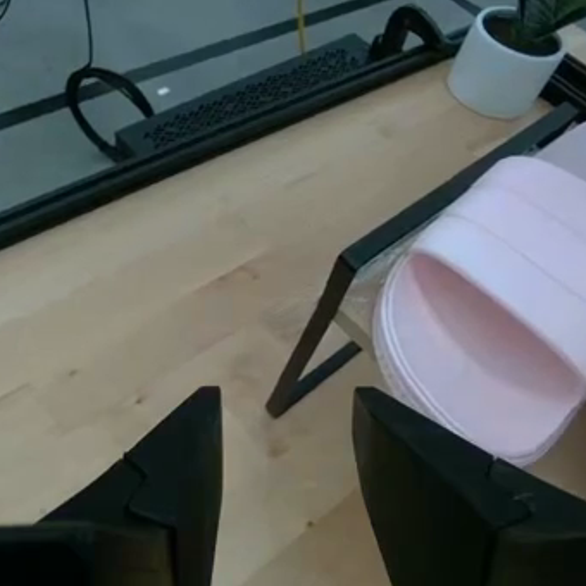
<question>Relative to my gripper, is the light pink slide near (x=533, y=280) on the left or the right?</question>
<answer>right</answer>
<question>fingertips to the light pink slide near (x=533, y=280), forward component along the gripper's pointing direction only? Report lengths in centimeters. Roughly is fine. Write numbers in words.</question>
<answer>twelve centimetres</answer>
